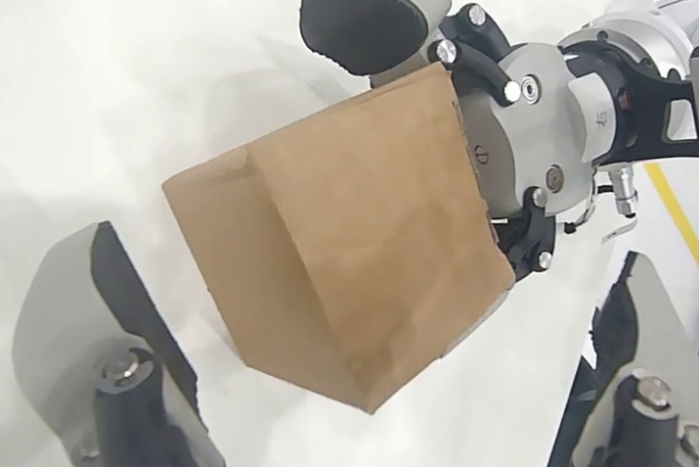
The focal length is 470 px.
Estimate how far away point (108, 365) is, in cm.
7.4
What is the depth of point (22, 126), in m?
0.144
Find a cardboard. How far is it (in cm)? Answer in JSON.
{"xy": [343, 246], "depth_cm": 12.5}
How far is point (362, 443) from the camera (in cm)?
22.8
